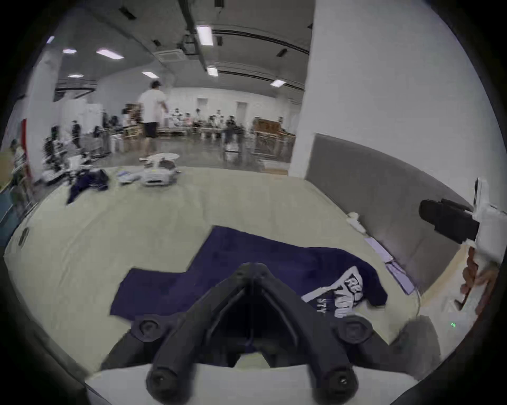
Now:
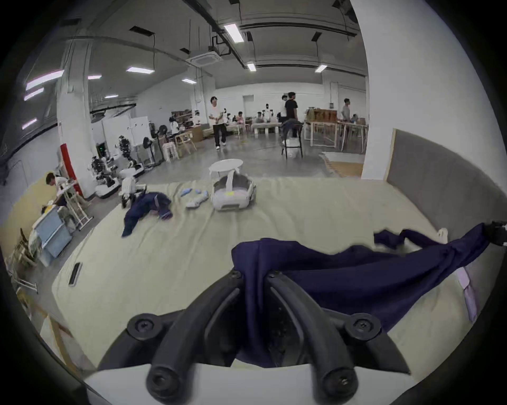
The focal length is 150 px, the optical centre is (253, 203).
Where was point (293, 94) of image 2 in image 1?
[246, 104]
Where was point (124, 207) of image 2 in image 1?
[70, 184]
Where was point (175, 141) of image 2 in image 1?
[123, 135]
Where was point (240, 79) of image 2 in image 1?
[199, 82]
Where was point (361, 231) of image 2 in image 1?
[262, 208]
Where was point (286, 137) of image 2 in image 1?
[228, 142]
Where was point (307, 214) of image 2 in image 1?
[217, 192]
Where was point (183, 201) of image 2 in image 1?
[119, 179]
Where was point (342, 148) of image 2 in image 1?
[281, 158]
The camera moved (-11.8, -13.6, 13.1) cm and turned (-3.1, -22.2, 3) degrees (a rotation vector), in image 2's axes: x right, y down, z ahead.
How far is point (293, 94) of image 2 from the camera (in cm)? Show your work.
Match in image 1: (246, 104)
Lens distortion: too large to triangulate
Depth ≈ 447.5 cm
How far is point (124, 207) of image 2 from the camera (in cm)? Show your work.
Match in image 1: (70, 184)
Lens distortion: too large to triangulate
Depth ≈ 79.8 cm
